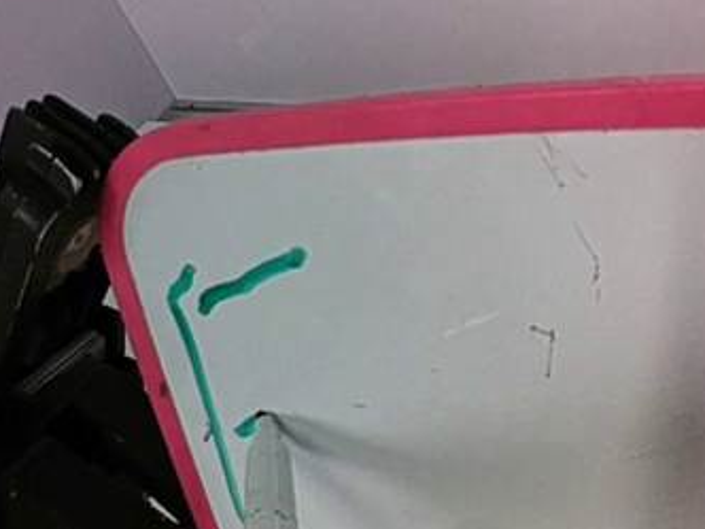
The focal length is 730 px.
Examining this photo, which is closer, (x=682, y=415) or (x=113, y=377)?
(x=682, y=415)

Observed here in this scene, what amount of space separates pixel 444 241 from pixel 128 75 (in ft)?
2.46

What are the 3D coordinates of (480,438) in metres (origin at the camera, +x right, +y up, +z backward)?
(0.021, -0.028, -0.117)

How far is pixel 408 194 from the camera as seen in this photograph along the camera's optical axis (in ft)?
0.34

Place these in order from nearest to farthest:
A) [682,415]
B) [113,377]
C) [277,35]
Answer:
[682,415] < [113,377] < [277,35]

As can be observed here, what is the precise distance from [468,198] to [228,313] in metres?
0.05

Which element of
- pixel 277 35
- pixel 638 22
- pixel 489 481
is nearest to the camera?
pixel 489 481

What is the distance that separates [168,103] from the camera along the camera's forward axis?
2.722ft

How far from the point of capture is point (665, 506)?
10.6cm

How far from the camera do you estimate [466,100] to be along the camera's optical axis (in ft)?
0.30

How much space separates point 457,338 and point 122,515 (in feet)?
0.33

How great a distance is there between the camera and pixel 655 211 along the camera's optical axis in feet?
0.28

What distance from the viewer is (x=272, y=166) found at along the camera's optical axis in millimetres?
111

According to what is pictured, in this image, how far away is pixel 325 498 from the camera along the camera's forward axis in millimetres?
141

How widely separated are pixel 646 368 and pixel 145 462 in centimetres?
12.7

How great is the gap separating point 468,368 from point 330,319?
0.079 ft

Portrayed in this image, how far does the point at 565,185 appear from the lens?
0.09 m

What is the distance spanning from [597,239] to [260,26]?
620 mm

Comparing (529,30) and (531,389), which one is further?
(529,30)

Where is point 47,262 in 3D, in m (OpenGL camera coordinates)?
(-0.058, 0.001, -0.131)

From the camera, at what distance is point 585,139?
0.09m

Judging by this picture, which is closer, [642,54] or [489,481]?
[489,481]

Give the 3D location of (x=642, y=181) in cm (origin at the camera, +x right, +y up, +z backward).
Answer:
(3.6, 1.0, -8.5)
